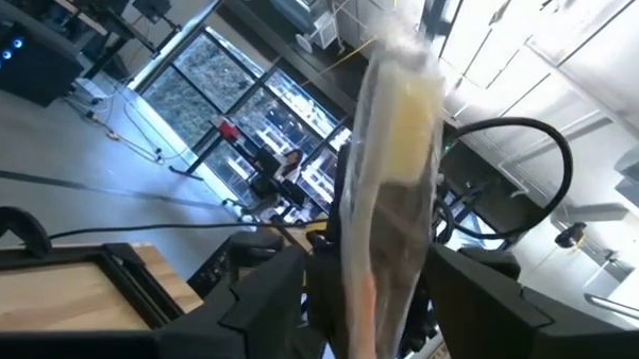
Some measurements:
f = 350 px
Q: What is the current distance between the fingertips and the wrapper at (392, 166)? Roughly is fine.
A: Around 3 centimeters.
